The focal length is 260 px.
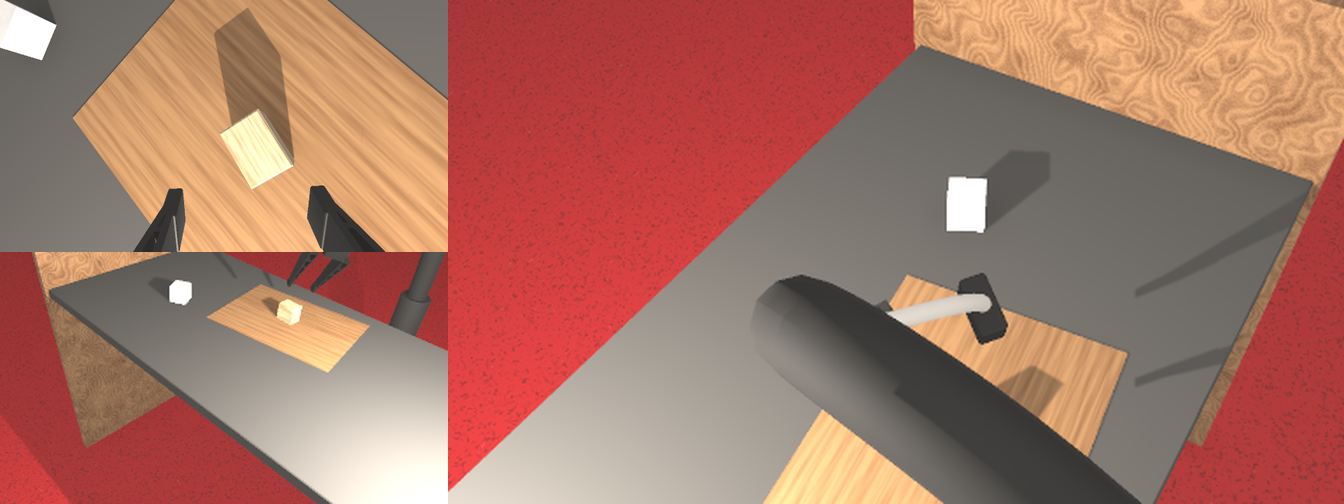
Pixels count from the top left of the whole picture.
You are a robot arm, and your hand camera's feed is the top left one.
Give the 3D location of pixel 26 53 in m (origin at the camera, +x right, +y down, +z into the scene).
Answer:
(-0.232, -0.085, 0.306)

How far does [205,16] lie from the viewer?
0.265 metres

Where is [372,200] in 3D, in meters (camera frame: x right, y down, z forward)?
(0.124, 0.062, 0.216)

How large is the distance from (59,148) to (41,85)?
0.083 metres

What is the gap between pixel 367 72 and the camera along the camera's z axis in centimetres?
22.1

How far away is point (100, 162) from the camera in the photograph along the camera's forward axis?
0.965 feet

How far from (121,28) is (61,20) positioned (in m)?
0.088

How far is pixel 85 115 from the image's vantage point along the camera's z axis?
0.988 ft

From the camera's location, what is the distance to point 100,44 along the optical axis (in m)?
0.301

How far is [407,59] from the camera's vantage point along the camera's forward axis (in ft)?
0.705

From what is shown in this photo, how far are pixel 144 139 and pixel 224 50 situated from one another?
0.412ft

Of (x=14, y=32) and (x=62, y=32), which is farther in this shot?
(x=62, y=32)

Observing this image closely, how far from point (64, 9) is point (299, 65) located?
0.950 ft

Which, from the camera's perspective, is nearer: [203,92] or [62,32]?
[203,92]

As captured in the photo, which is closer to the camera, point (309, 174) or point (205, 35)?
point (309, 174)

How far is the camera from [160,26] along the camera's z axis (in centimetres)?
27.9

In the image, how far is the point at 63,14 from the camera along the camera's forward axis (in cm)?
31.9

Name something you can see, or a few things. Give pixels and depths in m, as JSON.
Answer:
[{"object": "block", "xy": [256, 148], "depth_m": 0.196}]
